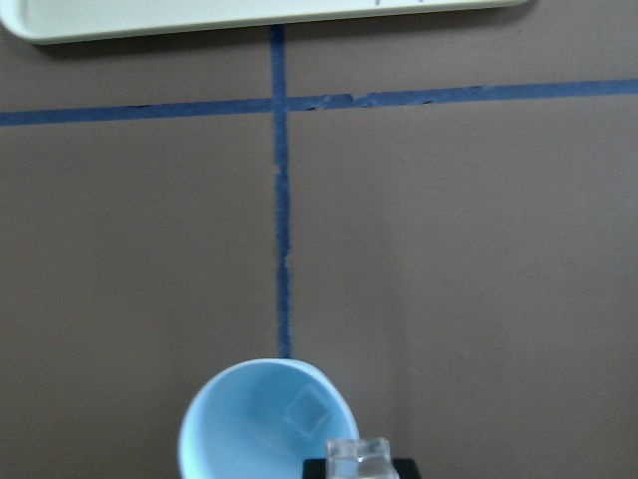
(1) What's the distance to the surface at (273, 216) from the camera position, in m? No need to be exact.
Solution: Around 0.30m
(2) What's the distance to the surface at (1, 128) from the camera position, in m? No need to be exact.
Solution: Around 0.32m
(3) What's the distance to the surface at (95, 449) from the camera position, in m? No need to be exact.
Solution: Around 0.28m
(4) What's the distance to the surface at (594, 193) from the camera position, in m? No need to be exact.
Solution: Around 0.29m
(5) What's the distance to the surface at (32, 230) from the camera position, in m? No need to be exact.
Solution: Around 0.31m
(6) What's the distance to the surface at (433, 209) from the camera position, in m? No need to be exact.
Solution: Around 0.29m
